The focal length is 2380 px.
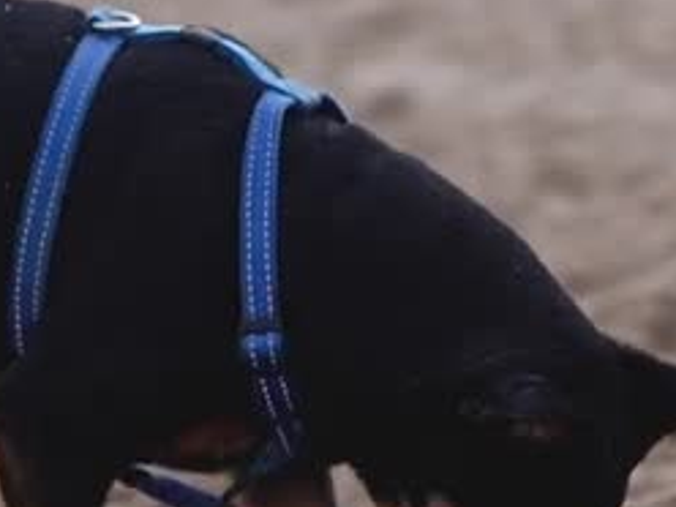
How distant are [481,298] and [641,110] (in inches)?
291

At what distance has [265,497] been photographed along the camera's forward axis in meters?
4.26

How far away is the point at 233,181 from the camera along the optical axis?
12.5 feet

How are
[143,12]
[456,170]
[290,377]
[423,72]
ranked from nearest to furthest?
[290,377] < [456,170] < [423,72] < [143,12]

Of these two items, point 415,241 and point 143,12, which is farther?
point 143,12

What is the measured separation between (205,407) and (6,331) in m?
0.36

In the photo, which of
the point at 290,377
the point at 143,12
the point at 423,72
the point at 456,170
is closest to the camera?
the point at 290,377

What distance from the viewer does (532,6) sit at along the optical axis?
13.5m

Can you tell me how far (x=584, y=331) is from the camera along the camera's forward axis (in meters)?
3.82

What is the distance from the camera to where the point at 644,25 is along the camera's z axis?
41.7 feet

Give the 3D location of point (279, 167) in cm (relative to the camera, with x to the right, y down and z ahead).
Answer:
(-9, -14, 384)

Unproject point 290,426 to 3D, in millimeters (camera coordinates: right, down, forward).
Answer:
(-76, 277, 3806)

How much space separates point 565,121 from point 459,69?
136cm

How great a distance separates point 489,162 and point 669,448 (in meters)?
4.12

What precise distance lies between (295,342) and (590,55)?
28.8ft

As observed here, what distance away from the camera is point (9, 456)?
148 inches

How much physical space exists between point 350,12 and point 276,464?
10.1 meters

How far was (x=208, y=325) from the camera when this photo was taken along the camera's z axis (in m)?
3.73

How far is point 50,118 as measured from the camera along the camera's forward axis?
12.6 feet

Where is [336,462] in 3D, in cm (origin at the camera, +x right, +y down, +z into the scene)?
(0, 34, 393)

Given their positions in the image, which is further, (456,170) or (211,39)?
(456,170)

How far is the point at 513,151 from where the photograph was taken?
34.4 ft

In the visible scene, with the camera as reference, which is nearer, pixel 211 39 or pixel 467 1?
pixel 211 39
